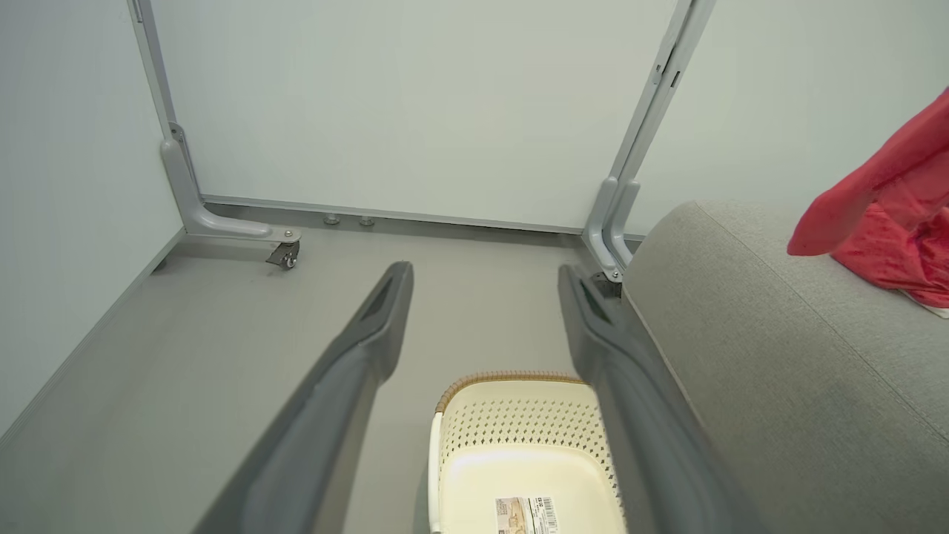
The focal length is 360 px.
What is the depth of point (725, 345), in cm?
47.8
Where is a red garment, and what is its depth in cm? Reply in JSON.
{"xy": [875, 221], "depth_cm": 42.7}
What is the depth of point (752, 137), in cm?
88.1
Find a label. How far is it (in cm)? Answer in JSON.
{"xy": [525, 512], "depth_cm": 47.3}
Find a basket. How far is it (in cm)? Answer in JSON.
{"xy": [522, 480], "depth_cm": 50.5}
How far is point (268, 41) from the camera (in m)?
0.628
